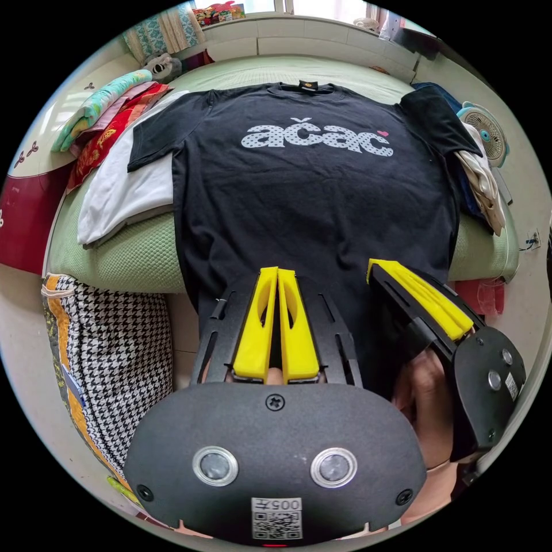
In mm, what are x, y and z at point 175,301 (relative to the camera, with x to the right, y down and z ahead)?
(-457, 102, 623)

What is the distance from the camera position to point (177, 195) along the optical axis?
206mm

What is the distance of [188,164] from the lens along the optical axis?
0.214 meters

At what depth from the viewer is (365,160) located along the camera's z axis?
21.6cm

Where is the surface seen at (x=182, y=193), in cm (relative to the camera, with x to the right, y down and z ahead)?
(-15.2, -13.4, 20.8)

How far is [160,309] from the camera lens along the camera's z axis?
1.811ft

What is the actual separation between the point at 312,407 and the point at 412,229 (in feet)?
0.954

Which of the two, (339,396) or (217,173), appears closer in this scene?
(339,396)

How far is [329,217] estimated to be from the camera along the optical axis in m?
0.206

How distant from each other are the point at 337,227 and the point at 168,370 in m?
0.785

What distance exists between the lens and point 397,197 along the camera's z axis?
208 mm

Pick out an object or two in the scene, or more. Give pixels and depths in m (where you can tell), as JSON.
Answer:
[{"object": "curtained window", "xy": [166, 29]}, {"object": "fan", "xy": [483, 132]}, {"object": "soft black t-shirt", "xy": [311, 196], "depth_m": 0.212}, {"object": "quilted green bed", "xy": [138, 253], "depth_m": 0.222}]

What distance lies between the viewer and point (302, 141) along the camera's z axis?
0.227 m

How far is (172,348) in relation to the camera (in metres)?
0.604

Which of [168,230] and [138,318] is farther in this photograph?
[138,318]

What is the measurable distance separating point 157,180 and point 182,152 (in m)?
0.072

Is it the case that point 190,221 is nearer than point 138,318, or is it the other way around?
point 190,221

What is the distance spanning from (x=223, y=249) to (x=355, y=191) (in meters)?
0.211
